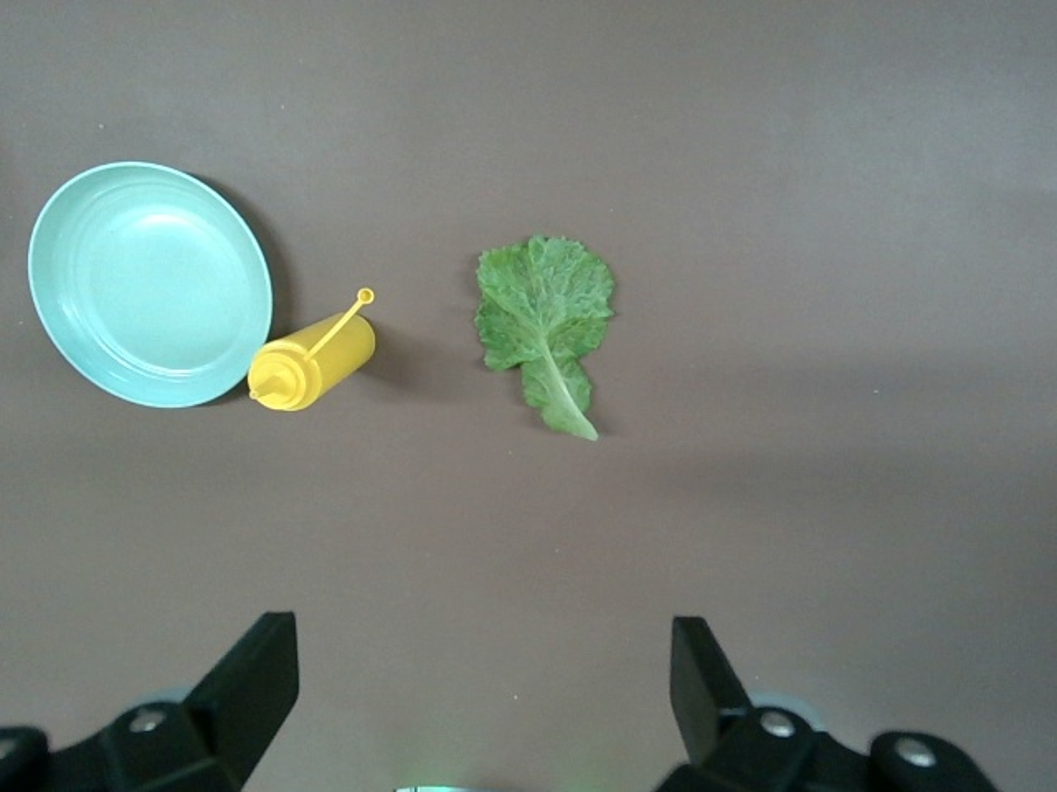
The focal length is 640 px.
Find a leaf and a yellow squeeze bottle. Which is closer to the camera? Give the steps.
Leaf: at (545, 312), depth ≈ 51.6 cm
Yellow squeeze bottle: at (299, 367), depth ≈ 40.0 cm
Compare the depths: 40.0 < 51.6
Answer: yellow squeeze bottle
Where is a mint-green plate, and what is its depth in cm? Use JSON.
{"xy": [149, 273], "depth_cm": 53.0}
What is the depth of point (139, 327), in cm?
54.2
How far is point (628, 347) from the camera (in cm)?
54.1
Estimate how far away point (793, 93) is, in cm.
48.6
